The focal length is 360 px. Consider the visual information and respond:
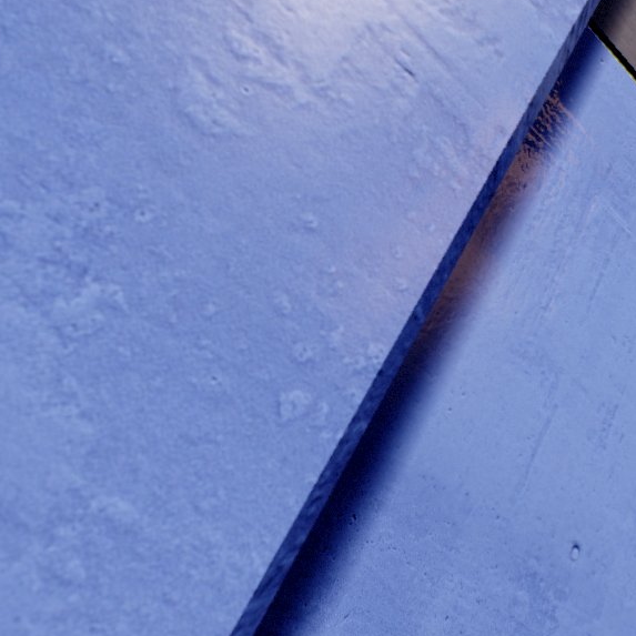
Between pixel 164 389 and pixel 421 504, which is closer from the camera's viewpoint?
pixel 164 389

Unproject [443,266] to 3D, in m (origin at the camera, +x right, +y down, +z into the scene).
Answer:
(0.18, -0.07, 0.51)

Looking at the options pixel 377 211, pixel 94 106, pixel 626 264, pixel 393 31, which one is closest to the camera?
pixel 94 106

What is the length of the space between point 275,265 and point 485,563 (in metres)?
1.15

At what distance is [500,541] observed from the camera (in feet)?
3.55

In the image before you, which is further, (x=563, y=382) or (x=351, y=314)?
(x=563, y=382)

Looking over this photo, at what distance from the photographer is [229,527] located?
0.38 metres

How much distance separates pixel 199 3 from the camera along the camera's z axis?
1.37 feet

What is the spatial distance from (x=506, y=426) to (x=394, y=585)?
564 millimetres

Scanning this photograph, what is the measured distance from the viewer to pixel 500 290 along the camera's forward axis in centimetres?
116

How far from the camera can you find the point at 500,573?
3.52 ft

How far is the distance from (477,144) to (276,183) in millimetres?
325

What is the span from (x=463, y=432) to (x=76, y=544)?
39.4 inches

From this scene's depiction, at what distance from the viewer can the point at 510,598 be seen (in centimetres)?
108

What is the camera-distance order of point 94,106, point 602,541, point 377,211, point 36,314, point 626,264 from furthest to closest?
point 626,264
point 602,541
point 377,211
point 94,106
point 36,314

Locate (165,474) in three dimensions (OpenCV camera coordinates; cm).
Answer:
(-16, 16, 37)

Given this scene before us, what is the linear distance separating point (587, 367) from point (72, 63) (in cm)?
157

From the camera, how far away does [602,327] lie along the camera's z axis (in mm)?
1297

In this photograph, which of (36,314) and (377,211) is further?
(377,211)

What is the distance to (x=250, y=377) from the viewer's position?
400 mm

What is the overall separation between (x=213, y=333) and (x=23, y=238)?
200mm

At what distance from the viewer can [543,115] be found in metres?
1.29

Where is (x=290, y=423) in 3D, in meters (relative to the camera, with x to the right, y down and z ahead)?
(-0.03, 0.12, 0.41)
